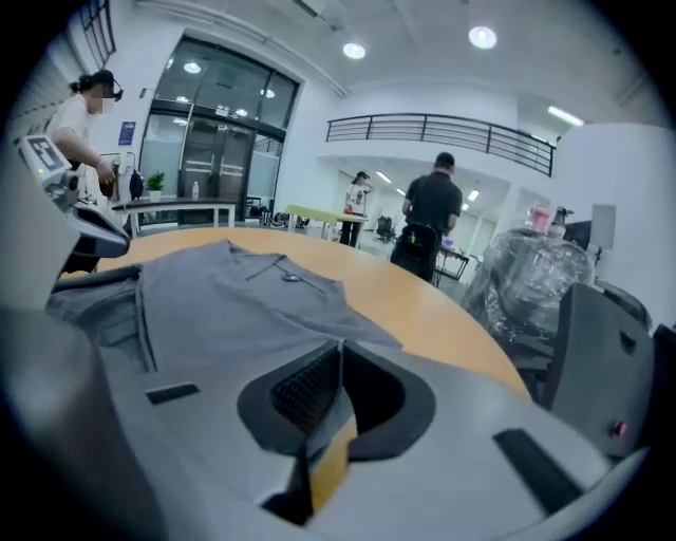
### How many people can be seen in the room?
Three people can be seen.

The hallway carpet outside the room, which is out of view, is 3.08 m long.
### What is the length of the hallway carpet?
The hallway carpet is 3.08 m long.

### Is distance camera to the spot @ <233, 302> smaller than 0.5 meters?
Yes

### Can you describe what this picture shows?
A fisheye view past a gripper shows a grey garment spread on a round-edged wooden table, with people standing in a bright white room with glass doors and a railed upper level.

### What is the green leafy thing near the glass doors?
It is a small potted plant.

